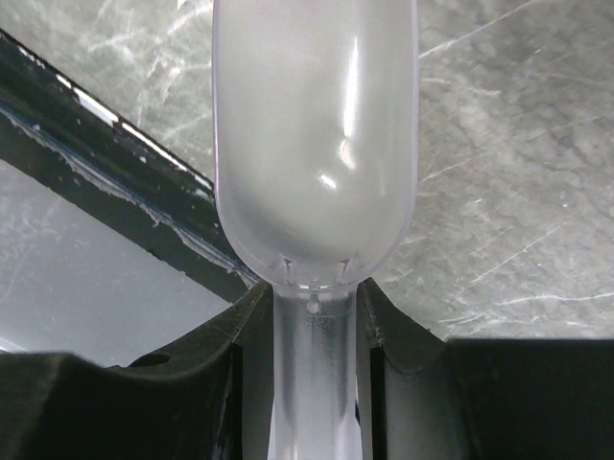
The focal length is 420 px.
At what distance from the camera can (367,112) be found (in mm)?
114

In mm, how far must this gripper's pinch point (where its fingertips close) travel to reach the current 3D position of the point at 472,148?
167

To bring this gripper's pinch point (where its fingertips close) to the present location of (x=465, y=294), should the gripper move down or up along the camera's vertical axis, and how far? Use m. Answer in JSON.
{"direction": "down", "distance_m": 0.037}

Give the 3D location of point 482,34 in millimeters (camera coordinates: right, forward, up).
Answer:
(95, 219, 106)

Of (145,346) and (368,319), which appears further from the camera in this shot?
(145,346)

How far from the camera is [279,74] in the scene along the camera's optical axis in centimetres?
11.6

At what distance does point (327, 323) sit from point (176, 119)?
0.785 feet

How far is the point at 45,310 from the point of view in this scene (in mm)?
543

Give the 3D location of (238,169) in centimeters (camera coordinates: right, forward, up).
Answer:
(-1.9, 12.1, 1.7)

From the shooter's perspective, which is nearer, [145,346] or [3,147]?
[3,147]

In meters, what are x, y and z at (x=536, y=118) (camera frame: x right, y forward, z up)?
(0.137, 0.239, 0.067)

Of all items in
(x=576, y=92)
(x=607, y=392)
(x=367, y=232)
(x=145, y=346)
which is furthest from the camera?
(x=145, y=346)

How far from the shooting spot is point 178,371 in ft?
0.208

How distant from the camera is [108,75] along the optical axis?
299mm

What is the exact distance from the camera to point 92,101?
31.7 centimetres

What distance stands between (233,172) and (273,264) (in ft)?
0.096

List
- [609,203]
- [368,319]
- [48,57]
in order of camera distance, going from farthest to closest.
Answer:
[48,57] > [609,203] > [368,319]

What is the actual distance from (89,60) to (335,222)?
0.264 m

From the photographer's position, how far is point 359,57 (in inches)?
4.44

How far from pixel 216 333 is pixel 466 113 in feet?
0.715

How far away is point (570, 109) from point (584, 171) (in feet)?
0.146

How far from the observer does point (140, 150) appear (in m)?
0.335

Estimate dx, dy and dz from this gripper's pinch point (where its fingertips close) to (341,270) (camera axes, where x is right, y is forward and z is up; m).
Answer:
(0.005, -0.031, 0.006)

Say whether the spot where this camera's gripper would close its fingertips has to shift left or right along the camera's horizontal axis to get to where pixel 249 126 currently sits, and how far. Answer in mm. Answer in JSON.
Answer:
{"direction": "left", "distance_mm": 21}

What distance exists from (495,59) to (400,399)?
0.762ft

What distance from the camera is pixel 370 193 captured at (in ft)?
0.384

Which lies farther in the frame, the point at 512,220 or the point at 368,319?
the point at 512,220
